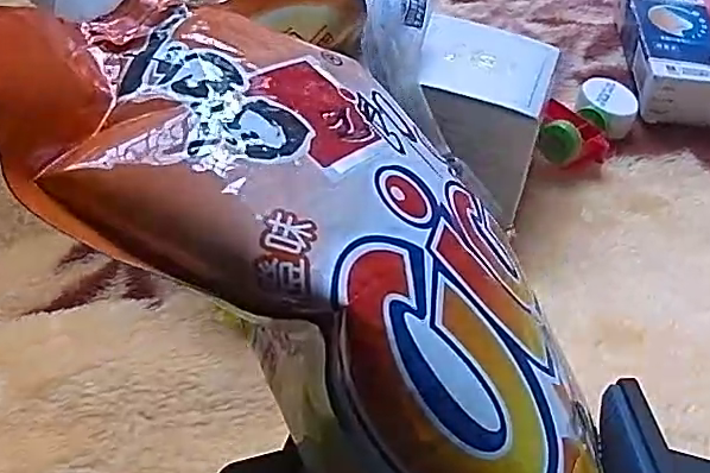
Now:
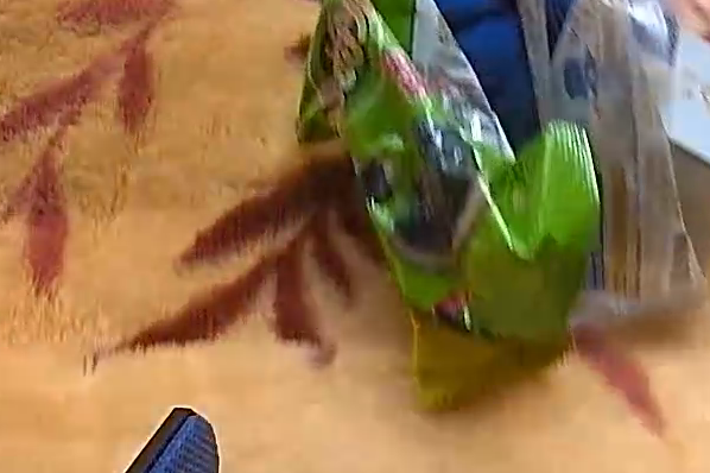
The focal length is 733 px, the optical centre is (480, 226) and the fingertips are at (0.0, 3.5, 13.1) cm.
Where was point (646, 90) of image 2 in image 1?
[391, 52]
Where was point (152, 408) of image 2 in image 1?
[15, 348]
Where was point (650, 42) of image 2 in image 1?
[394, 13]
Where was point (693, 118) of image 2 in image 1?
[456, 71]
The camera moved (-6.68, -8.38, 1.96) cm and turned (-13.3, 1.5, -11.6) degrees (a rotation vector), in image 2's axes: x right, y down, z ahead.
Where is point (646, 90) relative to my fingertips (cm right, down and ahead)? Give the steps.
Same point in image 1: (391, 52)
Lens distortion: small
Corrected for the turn = (391, 52) rotated by (13.3, -1.5, 11.6) degrees = (421, -160)
Parallax in y = -160 - 90 = -250 px
Pixels from centre = -160 - 226 = -386 px
Depth = (focal length * move down - pixels from centre * move ahead) / parallax = (733 * (-8.38) - (-386) * 1.96) / (-250) = (-6142.54 - (-756.56)) / (-250) = -5385.98 / (-250) = 21.5 cm
Right of the camera: about 5.0 cm
Down from the camera: about -4.1 cm
From the fingertips = (right, down, depth) - fingertips = (5.0, -4.1, 21.5) - (0.0, 3.5, 13.1) = (5.0, -7.6, 8.4) cm
Between the fingers? no
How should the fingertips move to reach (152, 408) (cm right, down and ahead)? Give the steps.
Same point in image 1: (15, 348)
Lens distortion: large, but it mostly cancels out here
Corrected for the turn = (15, 348) rotated by (13.3, -1.5, 11.6) degrees = (-12, 79)
Parallax in y = 79 - 408 = -329 px
Pixels from centre = 79 - 226 = -147 px
Depth = (focal length * move down - pixels from centre * move ahead) / parallax = (733 * (-8.38) - (-147) * 1.96) / (-329) = (-6142.54 - (-288.12)) / (-329) = -5854.42 / (-329) = 17.8 cm
Right of the camera: about -8.8 cm
Down from the camera: about 4.9 cm
From the fingertips = (right, down, depth) - fingertips = (-8.8, 4.9, 17.8) - (0.0, 3.5, 13.1) = (-8.8, 1.4, 4.7) cm
Between the fingers? no
